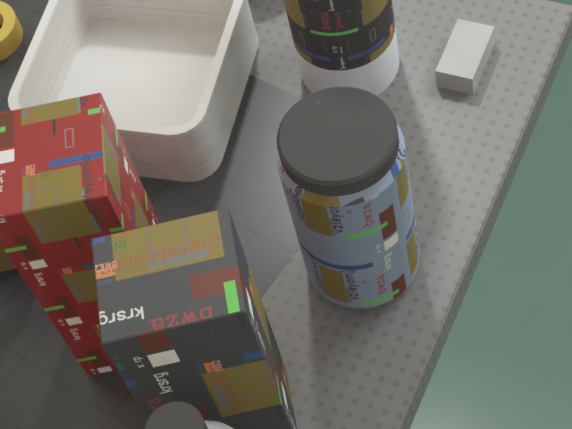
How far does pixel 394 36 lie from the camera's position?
0.941 metres

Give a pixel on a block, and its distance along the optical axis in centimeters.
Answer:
(465, 56), 94.3 centimeters

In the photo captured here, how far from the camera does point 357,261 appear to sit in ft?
2.648

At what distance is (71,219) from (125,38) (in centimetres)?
34.3

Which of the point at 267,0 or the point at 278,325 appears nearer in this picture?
the point at 278,325

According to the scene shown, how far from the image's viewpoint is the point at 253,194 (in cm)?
93.0

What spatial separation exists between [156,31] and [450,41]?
9.35 inches

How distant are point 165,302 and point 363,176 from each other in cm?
15.0

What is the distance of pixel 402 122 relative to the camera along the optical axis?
943 millimetres

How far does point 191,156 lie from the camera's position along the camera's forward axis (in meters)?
0.919

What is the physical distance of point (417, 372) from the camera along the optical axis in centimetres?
83.4

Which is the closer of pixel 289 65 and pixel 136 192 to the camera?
pixel 136 192

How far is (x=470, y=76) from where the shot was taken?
0.933 meters

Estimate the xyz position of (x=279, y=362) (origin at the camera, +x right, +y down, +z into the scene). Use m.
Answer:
(-0.004, 0.093, 0.806)

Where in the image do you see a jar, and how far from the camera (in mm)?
(349, 195), 752 mm

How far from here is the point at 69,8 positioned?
100.4 cm

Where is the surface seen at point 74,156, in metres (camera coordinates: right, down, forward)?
(-0.118, -0.032, 0.717)

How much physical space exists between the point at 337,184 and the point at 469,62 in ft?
0.802

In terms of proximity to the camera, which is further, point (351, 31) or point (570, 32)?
point (570, 32)
